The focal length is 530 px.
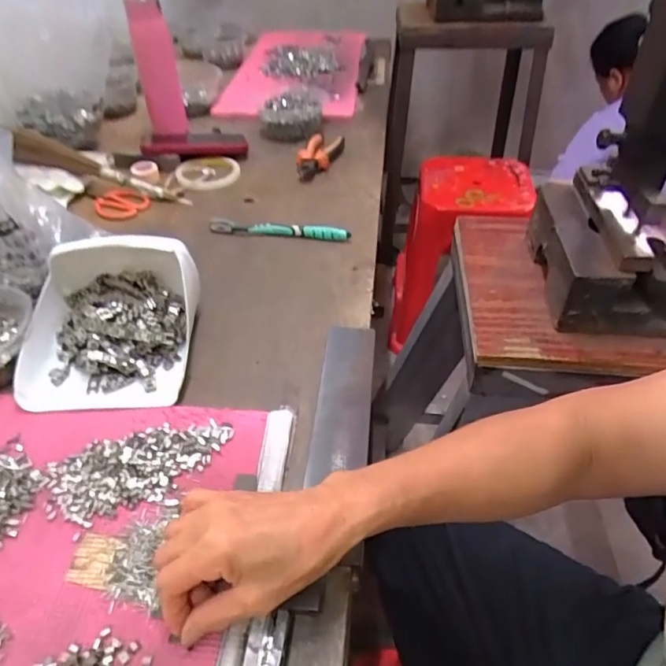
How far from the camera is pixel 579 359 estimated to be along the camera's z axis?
1.902ft

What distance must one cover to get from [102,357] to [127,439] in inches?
3.92

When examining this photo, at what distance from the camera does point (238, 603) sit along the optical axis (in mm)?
315

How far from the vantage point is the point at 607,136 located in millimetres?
554

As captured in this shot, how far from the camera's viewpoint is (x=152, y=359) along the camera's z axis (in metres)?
0.51

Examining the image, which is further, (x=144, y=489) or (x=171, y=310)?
(x=171, y=310)

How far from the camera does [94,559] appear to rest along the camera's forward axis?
1.239ft

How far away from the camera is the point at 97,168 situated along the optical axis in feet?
2.55

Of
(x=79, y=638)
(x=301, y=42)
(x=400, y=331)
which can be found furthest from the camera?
(x=400, y=331)

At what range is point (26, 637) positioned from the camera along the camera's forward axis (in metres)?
0.34

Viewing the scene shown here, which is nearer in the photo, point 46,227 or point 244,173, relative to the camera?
point 46,227

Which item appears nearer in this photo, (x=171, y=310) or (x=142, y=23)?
(x=171, y=310)

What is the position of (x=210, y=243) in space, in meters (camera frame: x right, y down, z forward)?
(-0.162, -0.118, 0.702)

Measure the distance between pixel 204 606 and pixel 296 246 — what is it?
45.3cm

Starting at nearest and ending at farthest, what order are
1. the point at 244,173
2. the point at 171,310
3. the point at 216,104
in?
the point at 171,310, the point at 244,173, the point at 216,104

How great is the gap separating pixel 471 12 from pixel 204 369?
1436 millimetres

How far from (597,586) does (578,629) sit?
1.80 inches

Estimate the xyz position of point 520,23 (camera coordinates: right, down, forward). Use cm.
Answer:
(53.9, -88.9, 152.3)

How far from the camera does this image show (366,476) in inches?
14.18

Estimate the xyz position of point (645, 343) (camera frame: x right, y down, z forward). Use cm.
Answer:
(34.8, 1.2, 59.0)

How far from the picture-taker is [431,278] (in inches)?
58.17

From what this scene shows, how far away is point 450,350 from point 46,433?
0.69m

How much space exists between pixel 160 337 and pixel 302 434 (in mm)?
171
